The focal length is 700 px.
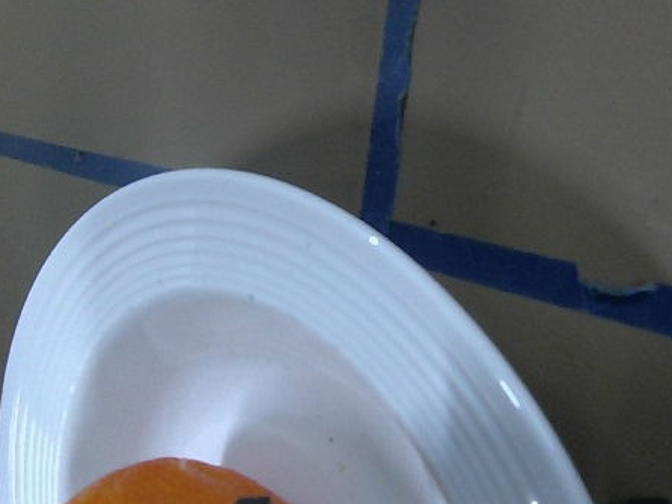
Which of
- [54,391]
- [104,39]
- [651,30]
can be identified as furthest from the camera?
[104,39]

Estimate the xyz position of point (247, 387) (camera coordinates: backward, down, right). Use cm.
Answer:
(-19.9, 3.8, -2.5)

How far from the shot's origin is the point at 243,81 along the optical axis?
0.668 ft

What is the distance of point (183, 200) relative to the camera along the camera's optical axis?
0.171 meters

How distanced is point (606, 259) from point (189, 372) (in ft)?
0.405

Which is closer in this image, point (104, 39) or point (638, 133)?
point (638, 133)

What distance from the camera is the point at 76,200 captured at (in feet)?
0.883

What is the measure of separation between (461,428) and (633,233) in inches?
2.01

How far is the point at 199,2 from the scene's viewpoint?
8.41 inches

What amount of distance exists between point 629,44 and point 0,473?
0.770ft

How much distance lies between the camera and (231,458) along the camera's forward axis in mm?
211

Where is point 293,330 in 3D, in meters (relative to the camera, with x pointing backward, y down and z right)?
(-0.160, 0.018, -0.010)

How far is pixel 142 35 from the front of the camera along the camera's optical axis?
9.19 inches

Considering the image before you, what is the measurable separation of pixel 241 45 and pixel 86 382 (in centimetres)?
11.1

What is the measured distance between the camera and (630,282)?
0.133 metres

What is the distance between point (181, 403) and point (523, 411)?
0.128 metres

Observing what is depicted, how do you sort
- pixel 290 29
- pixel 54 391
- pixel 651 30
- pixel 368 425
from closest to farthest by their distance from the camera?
pixel 651 30 < pixel 368 425 < pixel 290 29 < pixel 54 391

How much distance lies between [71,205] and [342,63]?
140mm

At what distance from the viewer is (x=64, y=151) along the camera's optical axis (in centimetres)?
27.1

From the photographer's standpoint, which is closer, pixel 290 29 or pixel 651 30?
pixel 651 30

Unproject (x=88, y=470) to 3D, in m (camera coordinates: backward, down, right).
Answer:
(-0.228, 0.070, -0.078)

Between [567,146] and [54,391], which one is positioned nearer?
[567,146]

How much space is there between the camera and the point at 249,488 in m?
0.181
